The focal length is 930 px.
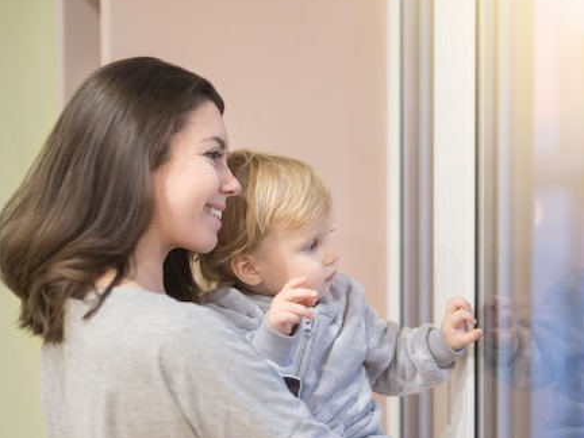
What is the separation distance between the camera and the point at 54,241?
1.27 meters

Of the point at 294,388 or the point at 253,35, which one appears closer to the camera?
the point at 294,388

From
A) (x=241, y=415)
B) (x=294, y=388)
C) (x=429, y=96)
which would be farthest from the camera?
(x=429, y=96)

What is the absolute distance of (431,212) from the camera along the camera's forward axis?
171 cm

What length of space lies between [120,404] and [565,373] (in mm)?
709

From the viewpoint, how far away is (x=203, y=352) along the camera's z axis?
3.79ft

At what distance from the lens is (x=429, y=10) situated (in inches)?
67.6

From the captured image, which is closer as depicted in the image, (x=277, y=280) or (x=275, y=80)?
(x=277, y=280)

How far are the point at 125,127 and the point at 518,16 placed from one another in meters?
0.69

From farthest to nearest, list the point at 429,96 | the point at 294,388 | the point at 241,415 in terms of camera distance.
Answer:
the point at 429,96, the point at 294,388, the point at 241,415

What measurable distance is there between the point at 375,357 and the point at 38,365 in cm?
83

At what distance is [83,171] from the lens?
50.5 inches

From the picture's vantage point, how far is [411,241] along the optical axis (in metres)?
1.78

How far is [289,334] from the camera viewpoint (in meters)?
1.34

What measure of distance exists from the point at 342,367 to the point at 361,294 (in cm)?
16

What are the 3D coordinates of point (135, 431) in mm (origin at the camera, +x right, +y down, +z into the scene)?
(-197, 269, 1177)

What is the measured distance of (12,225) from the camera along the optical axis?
1.35 m

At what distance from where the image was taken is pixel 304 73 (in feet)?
6.23

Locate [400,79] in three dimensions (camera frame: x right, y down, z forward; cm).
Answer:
(21, -27, 180)

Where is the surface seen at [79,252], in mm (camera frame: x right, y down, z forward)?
(-283, 44, 1251)

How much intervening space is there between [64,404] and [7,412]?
74 centimetres

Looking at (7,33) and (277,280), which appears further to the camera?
(7,33)

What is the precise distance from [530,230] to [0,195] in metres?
1.08
